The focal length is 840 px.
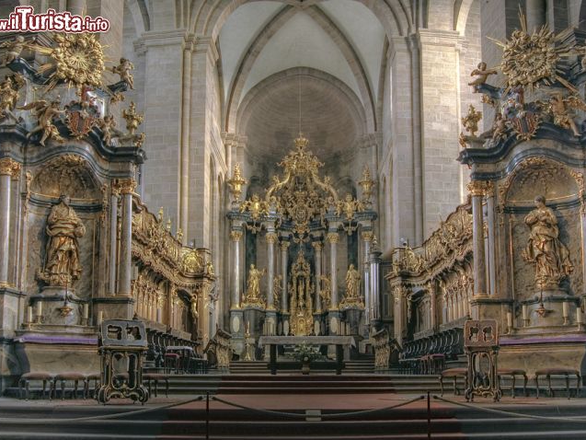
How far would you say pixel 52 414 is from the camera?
1011 centimetres

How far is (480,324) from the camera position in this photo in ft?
40.6

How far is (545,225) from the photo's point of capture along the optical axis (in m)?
14.9

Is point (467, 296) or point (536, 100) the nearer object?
point (536, 100)

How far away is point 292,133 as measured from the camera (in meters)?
37.9

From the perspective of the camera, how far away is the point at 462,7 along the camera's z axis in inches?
1033

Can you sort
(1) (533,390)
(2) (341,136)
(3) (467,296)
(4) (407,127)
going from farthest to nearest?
(2) (341,136), (4) (407,127), (3) (467,296), (1) (533,390)

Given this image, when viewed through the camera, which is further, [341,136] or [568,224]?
[341,136]

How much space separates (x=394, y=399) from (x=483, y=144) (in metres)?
5.90

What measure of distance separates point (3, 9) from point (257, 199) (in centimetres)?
1892

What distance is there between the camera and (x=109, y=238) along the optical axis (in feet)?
50.8

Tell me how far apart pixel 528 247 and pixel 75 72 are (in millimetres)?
8763

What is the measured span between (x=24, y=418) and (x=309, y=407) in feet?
11.5

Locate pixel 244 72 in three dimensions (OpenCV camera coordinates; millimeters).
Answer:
(-1970, -5967, 34119)

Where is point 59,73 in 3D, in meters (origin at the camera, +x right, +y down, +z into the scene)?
(-4.17, -2.62, 15.12)

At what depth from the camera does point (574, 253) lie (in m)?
14.7

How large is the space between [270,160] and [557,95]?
2378cm

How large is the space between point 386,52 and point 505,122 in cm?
1744

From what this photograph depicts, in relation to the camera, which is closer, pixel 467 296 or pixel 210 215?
pixel 467 296

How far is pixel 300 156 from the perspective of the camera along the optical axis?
34.5m

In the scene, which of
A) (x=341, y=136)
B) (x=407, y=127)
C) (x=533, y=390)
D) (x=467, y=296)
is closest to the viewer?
(x=533, y=390)

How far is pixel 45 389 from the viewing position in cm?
1283

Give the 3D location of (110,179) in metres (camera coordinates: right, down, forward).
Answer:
(-3.41, -0.77, 15.84)
